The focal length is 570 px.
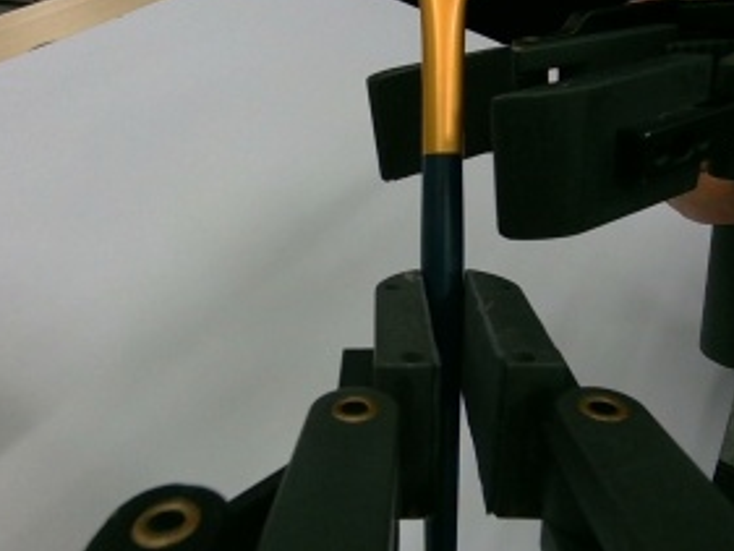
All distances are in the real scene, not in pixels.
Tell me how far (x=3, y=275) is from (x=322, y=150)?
7.69 inches

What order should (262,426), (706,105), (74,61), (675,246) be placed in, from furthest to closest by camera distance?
(74,61) > (675,246) > (262,426) > (706,105)

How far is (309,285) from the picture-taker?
1.002 feet

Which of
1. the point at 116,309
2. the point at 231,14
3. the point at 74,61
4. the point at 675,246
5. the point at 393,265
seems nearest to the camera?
the point at 116,309

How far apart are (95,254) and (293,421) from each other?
5.60 inches

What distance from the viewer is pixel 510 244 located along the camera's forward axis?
341 mm

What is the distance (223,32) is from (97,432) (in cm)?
34.7

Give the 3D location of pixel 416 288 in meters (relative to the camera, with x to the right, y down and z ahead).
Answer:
(0.008, 0.002, 0.089)

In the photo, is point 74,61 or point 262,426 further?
point 74,61

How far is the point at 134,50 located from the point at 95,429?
1.016 ft

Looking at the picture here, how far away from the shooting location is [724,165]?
9.6 cm

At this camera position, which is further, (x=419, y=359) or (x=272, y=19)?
(x=272, y=19)

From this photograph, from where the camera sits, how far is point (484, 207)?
36.0cm

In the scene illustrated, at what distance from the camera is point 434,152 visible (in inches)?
3.52

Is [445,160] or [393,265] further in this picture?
[393,265]

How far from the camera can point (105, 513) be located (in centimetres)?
22.1

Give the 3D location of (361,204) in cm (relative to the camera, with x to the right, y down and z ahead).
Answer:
(-0.3, -4.3, 35.0)

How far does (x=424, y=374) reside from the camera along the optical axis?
7.0cm

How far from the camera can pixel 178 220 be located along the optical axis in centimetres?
32.6

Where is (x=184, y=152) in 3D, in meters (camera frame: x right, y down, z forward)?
(-0.115, -0.078, 0.365)

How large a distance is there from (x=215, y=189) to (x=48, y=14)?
285mm

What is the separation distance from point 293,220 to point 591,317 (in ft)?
0.585

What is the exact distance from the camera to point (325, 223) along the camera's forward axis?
1.104 ft
